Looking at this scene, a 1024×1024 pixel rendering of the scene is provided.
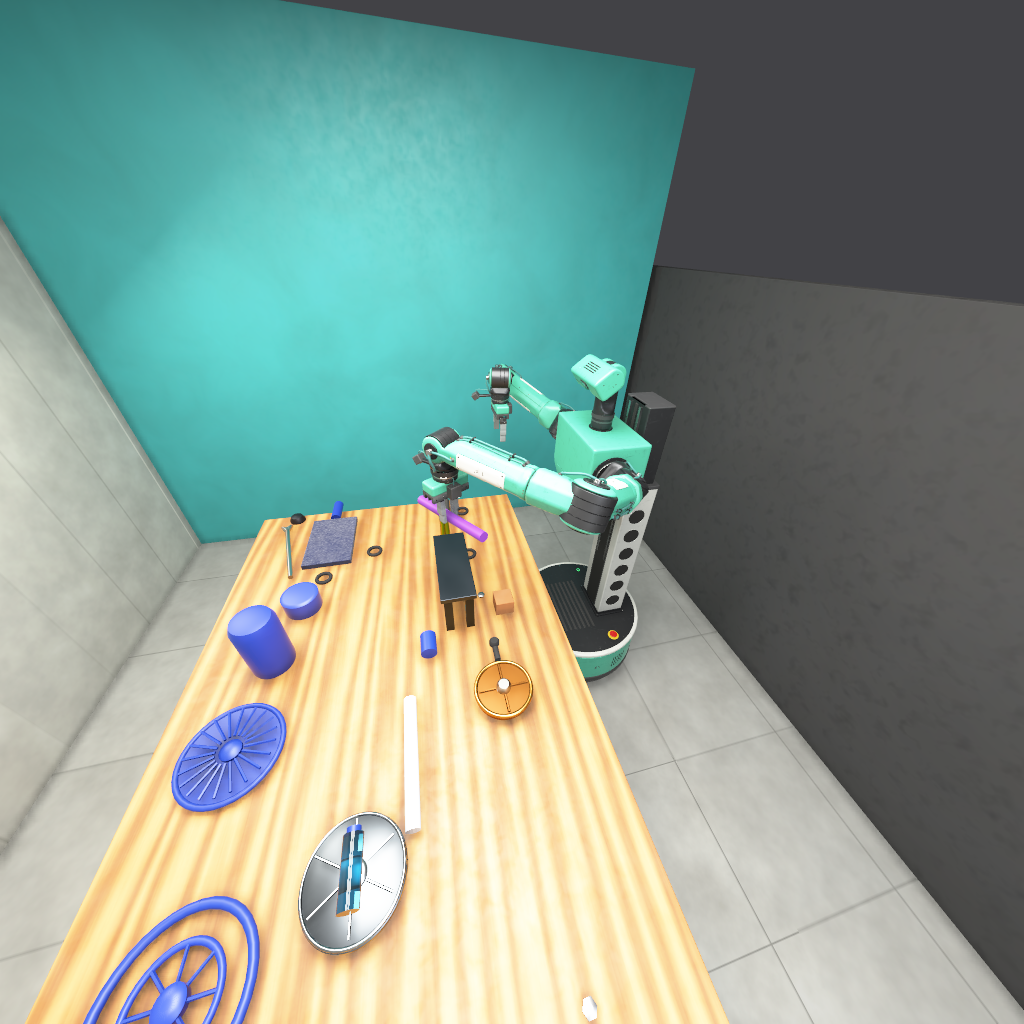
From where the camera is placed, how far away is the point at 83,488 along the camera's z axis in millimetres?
1651

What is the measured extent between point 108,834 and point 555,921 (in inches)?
64.51

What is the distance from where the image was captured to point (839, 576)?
1.37 metres

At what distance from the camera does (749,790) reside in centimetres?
142.6

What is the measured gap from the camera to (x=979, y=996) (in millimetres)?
1044

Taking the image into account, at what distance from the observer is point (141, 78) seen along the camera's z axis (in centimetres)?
133.3

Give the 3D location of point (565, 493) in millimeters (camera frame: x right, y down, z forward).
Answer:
(106, -37, 727)

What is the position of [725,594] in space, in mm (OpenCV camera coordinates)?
(1119, 432, 1927)

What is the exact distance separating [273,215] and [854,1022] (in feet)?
11.17

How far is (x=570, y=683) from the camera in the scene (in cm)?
96.9

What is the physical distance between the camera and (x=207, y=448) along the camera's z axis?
6.914 ft

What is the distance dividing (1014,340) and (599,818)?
149.9 cm

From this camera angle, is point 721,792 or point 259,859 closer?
point 259,859

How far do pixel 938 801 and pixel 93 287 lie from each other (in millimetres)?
3734

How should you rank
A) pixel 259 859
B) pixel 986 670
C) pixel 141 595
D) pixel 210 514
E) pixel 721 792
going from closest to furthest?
pixel 259 859 → pixel 986 670 → pixel 721 792 → pixel 141 595 → pixel 210 514

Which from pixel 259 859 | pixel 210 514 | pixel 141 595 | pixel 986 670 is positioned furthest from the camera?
pixel 210 514

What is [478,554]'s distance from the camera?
4.451ft

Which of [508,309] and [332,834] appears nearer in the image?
[332,834]

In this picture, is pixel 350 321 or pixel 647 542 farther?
pixel 647 542

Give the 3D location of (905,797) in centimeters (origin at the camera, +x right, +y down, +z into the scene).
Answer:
(133.1, 96.6, 124.4)

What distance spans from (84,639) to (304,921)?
70.34 inches

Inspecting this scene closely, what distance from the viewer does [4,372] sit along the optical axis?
4.555 feet

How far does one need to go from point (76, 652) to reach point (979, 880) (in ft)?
10.72
